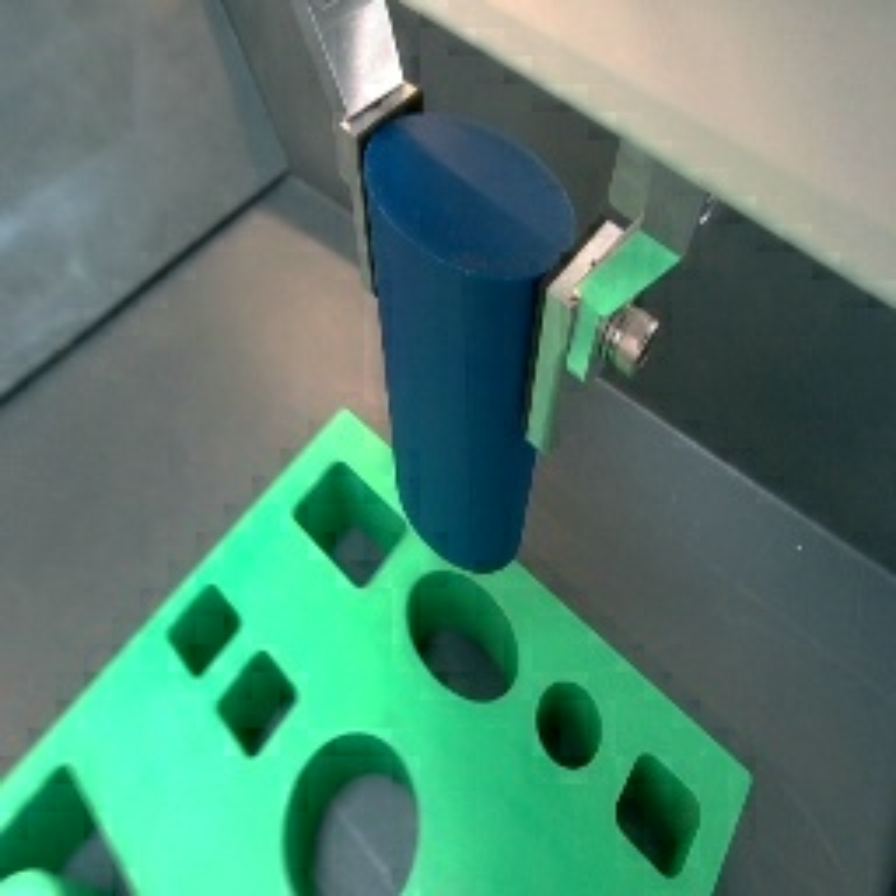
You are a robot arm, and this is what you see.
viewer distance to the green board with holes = 0.240 meters.
